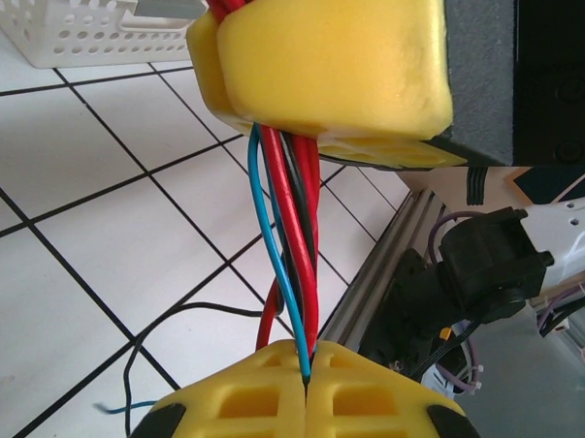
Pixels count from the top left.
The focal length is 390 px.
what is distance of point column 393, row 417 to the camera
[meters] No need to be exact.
0.06 meters.
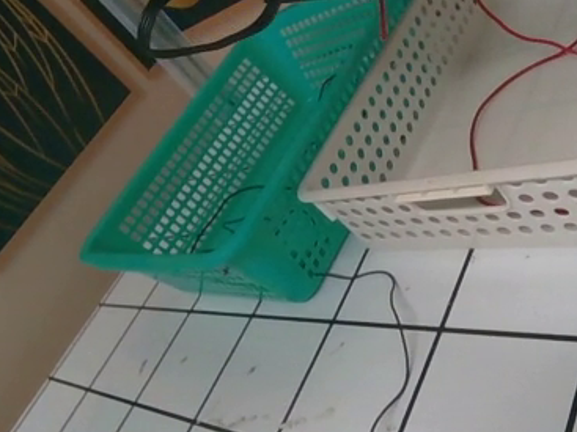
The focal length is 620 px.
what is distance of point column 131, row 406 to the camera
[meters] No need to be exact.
0.57 meters.
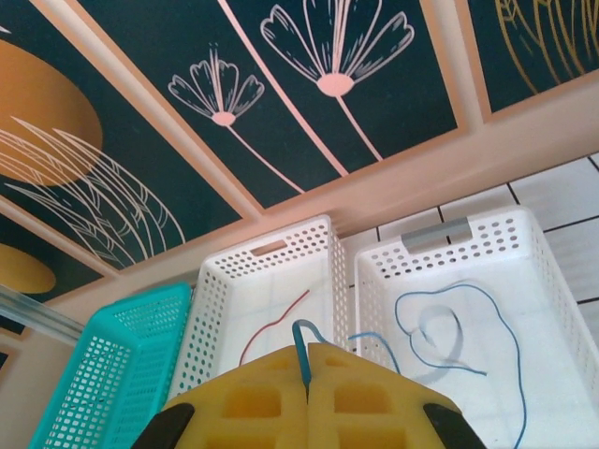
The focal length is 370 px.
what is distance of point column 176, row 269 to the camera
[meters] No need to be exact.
0.73 meters.
